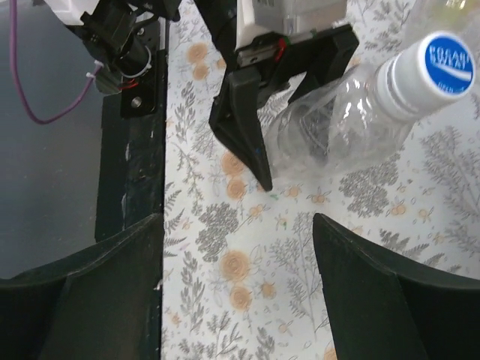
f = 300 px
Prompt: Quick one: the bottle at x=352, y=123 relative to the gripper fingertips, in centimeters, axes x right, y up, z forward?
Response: (5.9, 5.0, 0.1)

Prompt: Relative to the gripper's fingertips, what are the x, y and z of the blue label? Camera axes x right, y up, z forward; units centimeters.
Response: (8.4, 6.6, -3.5)

